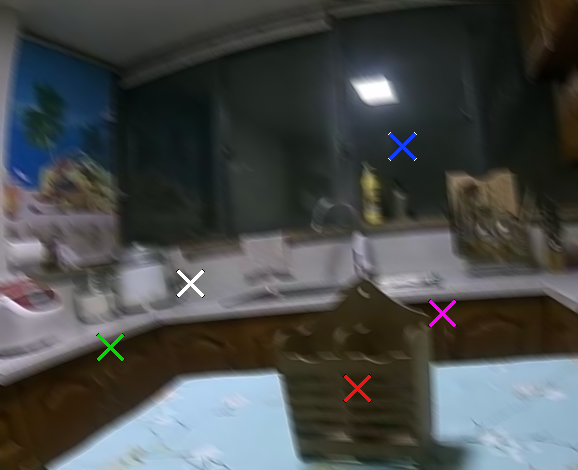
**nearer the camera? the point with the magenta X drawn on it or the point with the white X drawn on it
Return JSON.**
{"answer": "point with the magenta X drawn on it"}

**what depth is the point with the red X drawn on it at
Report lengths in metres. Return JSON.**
{"answer_m": 0.42}

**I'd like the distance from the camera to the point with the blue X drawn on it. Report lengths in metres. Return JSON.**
{"answer_m": 2.14}

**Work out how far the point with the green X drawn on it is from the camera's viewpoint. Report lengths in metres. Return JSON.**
{"answer_m": 1.49}

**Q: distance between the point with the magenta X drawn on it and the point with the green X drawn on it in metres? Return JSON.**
{"answer_m": 1.13}

